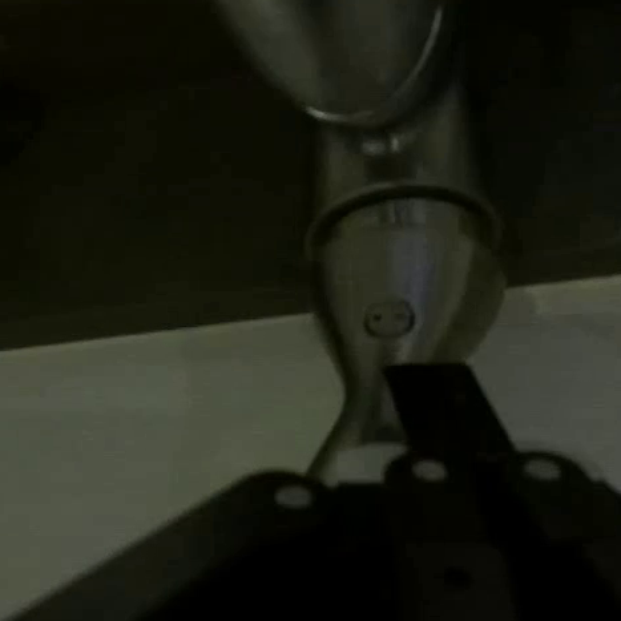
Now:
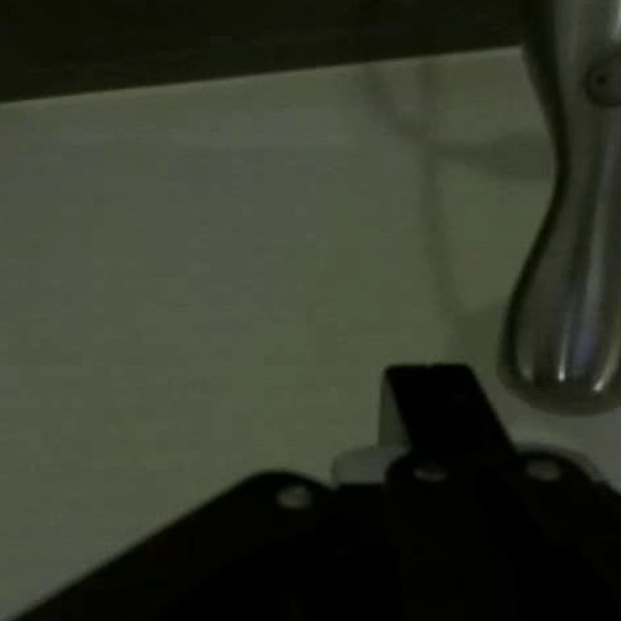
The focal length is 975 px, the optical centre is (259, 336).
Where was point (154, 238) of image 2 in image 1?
[9, 498]
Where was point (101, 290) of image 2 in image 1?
out of view
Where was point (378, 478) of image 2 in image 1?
on the gripper
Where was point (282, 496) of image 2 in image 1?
on the gripper
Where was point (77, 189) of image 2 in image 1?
out of view
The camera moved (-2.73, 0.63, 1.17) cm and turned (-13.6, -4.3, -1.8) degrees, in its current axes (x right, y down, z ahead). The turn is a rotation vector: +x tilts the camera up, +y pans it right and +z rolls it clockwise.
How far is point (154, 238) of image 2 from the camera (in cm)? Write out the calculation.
Same point in image 1: (9, 498)
Lens distortion: small
Corrected for the turn = (9, 498) rotated by (13.6, 4.3, 1.8) degrees = (87, 258)
Shift in x = 87 - 154 = -67 px
Pixels from centre = 87 - 259 = -172 px
Depth = (focal length × move right - pixels from centre × move ahead) / shift = (975 × (-2.73) - (-172) × 1.17) / (-67) = (-2661.75 - (-201.24)) / (-67) = -2460.51 / (-67) = 36.7 cm
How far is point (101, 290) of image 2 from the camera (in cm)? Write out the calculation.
Same point in image 1: out of view, so can't triangulate
Depth ≈ 36.3 cm
